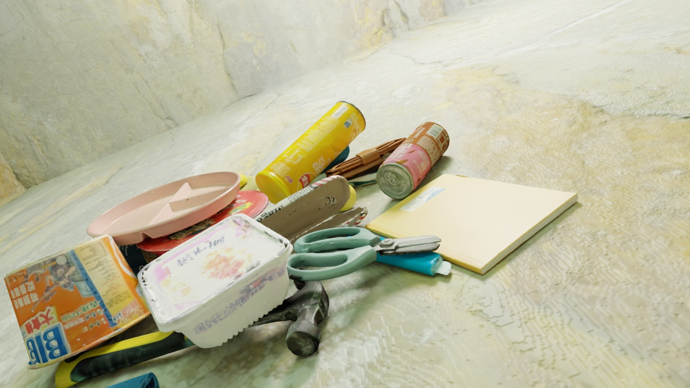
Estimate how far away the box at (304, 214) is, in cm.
62.9
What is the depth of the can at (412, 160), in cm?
71.4
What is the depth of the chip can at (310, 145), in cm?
82.8
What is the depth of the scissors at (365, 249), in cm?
54.4
